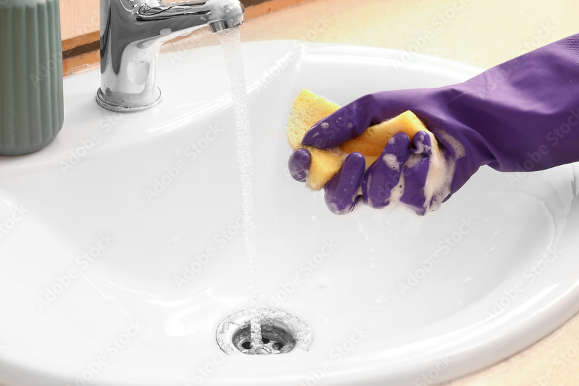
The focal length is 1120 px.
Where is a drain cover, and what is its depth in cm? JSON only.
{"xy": [272, 333], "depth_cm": 79.1}
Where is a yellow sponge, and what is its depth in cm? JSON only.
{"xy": [334, 157], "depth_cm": 74.3}
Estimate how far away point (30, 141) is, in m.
0.747
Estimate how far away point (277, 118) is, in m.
0.890
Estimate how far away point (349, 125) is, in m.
0.742
